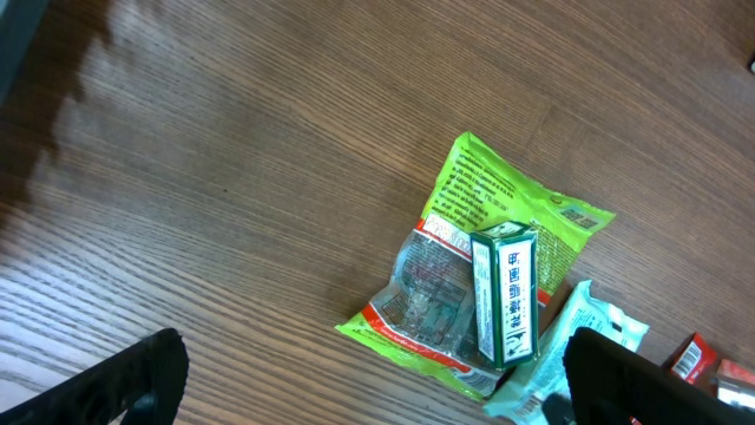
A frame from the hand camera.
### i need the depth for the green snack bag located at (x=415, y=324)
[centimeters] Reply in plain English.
Approximately 25.3 cm.

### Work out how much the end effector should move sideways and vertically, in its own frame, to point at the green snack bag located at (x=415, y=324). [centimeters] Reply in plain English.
It's 2.5 cm right and 10.4 cm down in the gripper's frame.

